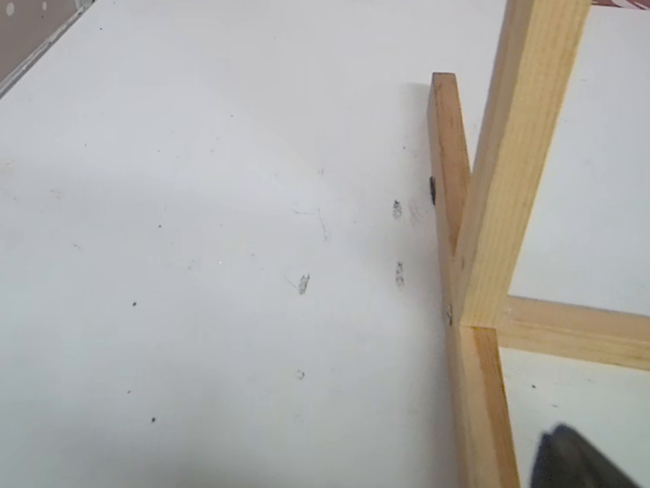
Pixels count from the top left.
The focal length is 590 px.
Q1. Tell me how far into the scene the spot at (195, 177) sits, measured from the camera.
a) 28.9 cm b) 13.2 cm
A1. a)

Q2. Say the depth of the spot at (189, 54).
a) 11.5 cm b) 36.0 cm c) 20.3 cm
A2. b)

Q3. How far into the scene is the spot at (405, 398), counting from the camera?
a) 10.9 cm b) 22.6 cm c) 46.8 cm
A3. b)

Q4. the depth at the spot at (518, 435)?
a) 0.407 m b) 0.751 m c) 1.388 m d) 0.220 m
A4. d)

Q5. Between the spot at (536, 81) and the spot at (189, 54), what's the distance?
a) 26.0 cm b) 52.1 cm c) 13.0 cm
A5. a)

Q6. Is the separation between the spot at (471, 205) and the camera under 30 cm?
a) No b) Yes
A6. b)

